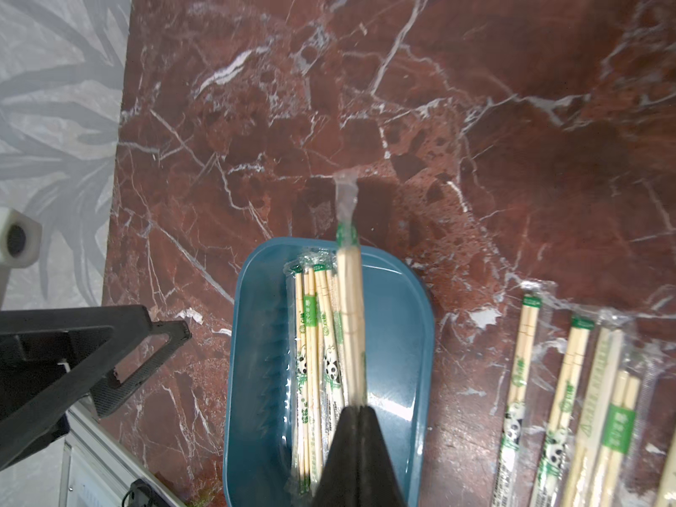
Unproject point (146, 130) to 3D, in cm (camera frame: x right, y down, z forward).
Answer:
(-27.2, -16.4, 42.8)

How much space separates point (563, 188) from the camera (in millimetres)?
188

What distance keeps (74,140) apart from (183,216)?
0.843 ft

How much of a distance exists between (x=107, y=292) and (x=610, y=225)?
63.1cm

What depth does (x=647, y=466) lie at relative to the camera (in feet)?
0.548

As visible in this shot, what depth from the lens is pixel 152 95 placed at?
421 millimetres

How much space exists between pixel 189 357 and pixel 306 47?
37.1 centimetres

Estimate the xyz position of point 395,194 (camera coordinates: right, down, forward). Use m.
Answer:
(0.051, -0.048, 0.248)

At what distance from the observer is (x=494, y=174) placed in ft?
0.687

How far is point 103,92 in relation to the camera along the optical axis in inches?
19.24

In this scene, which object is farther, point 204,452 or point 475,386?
point 204,452

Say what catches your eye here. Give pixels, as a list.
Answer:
- storage box [420,342]

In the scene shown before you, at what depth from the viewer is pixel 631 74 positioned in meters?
0.171

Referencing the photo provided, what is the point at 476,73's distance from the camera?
216 millimetres

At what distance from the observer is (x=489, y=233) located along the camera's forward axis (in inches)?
8.30

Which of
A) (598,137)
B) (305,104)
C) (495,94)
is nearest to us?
(598,137)

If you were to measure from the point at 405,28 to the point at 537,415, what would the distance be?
0.306 metres

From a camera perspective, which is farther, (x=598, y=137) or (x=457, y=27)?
(x=457, y=27)
